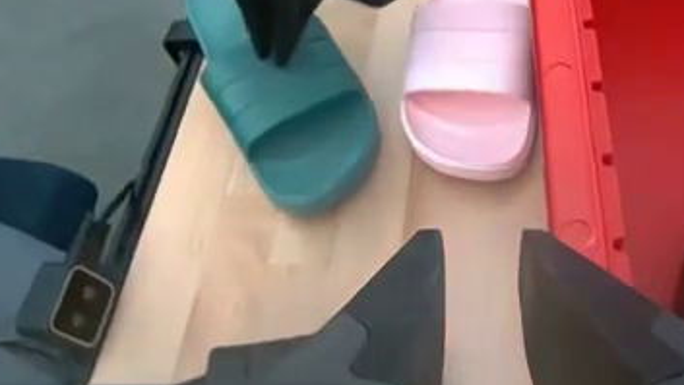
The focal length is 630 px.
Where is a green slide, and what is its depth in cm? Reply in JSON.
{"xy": [293, 109], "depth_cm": 42.7}
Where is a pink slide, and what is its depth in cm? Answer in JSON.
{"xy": [466, 113], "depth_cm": 43.3}
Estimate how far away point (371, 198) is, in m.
0.442
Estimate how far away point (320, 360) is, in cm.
6.2
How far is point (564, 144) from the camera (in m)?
0.215
